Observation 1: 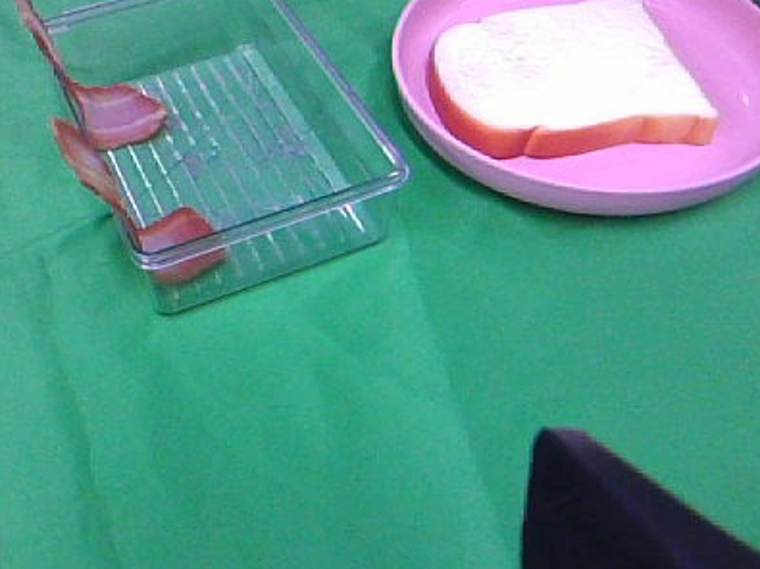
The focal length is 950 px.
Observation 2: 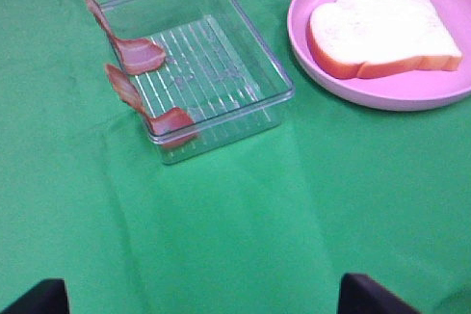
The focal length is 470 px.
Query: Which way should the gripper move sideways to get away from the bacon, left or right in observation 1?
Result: Right
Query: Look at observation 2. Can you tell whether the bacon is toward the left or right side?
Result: Left
